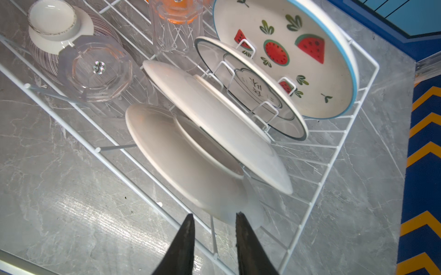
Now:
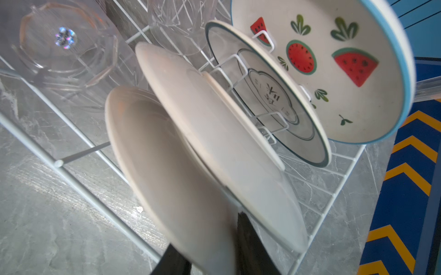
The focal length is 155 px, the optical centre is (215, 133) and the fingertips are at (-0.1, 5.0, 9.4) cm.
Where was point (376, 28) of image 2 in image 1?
[308, 16]
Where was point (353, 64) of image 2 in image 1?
[310, 46]
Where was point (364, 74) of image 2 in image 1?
[320, 51]
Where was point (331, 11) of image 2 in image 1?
[280, 11]
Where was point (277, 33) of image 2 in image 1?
[253, 38]
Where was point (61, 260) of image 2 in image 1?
[99, 252]
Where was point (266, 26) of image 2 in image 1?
[245, 35]
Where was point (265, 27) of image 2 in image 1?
[244, 36]
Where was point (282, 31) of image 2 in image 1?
[256, 35]
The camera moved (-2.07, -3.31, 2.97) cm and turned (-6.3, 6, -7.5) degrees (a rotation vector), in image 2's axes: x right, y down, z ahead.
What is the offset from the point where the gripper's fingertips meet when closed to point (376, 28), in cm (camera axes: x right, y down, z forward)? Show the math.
In image 1: (308, 16)
Lens distortion: small
Without the rotation = (308, 16) rotated by (6.3, -6, 7.5) degrees = (310, 9)
Disparity in x = 310 - 376 = -66 px
Pixels from centre = 310 - 215 = 95 px
Depth = (focal length * move right - pixels from centre * move ahead) / disparity = (155 * (-2.07) - 95 * 2.97) / (-66) = (-320.85 - 282.15) / (-66) = -603 / (-66) = 9.1 cm
Right of the camera ~ 9.5 cm
Down from the camera ~ -5.8 cm
From the fingertips = (right, down, depth) - fingertips = (9.5, -5.8, 9.1) - (-0.1, 5.0, 9.4) = (9.6, -10.8, -0.3) cm
Between the fingers? no
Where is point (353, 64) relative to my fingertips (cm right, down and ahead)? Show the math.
In image 1: (310, 46)
Lens distortion: small
Without the rotation = (310, 46) rotated by (6.3, -6, 7.5) degrees = (306, 41)
Disparity in x = 306 - 353 = -47 px
Pixels from centre = 306 - 215 = 91 px
Depth = (focal length * move right - pixels from centre * move ahead) / disparity = (155 * (-2.07) - 91 * 2.97) / (-47) = (-320.85 - 270.27) / (-47) = -591.12 / (-47) = 12.6 cm
Right of the camera ~ 11.3 cm
Down from the camera ~ -5.3 cm
From the fingertips = (right, down, depth) - fingertips = (11.3, -5.3, 12.6) - (-0.1, 5.0, 9.4) = (11.4, -10.3, 3.2) cm
Between the fingers? no
